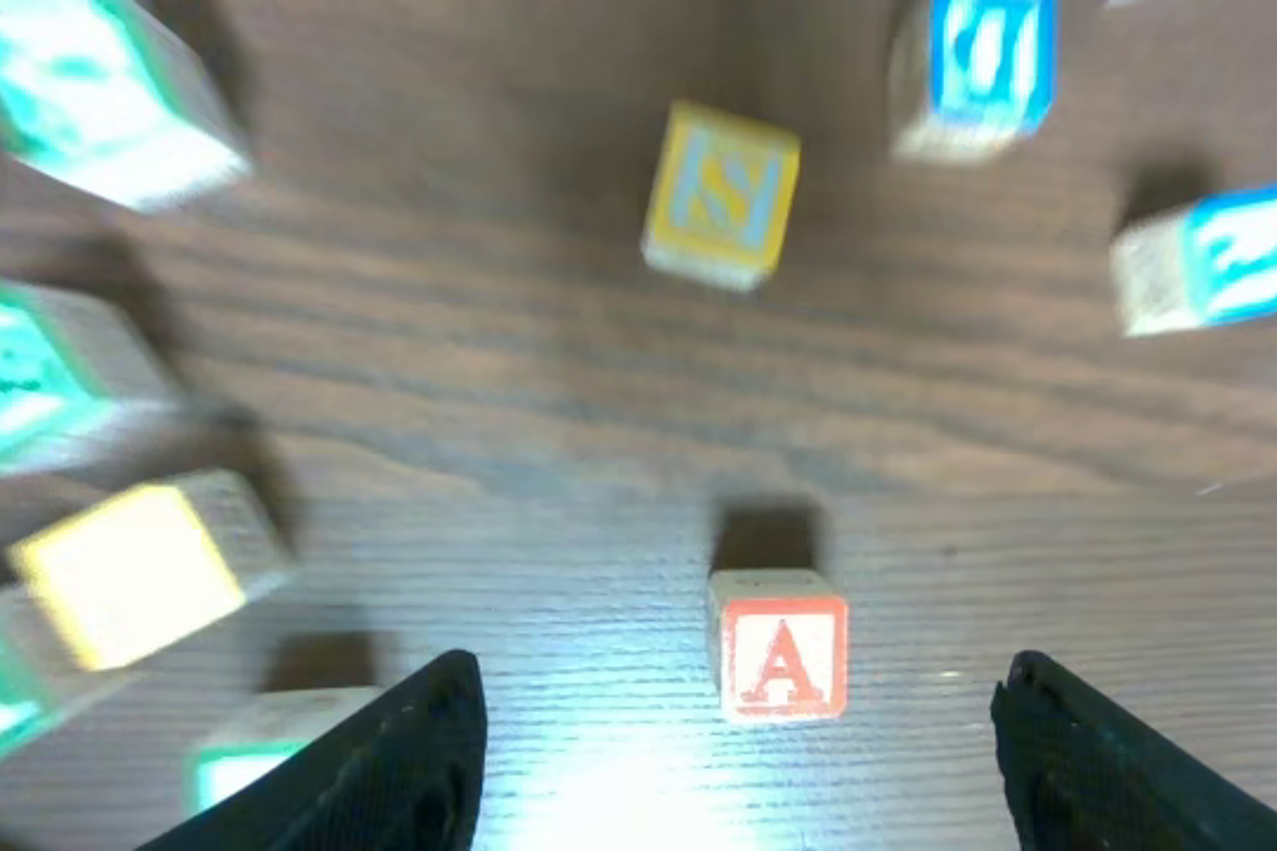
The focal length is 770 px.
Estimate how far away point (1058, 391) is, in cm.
22.0
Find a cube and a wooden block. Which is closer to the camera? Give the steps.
Cube: pixel (154, 563), depth ≈ 15.7 cm
Wooden block: pixel (975, 46), depth ≈ 18.0 cm
Compare the depths: 15.7 < 18.0
Closer to the camera: cube
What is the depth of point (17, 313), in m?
0.151
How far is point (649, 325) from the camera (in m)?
0.201
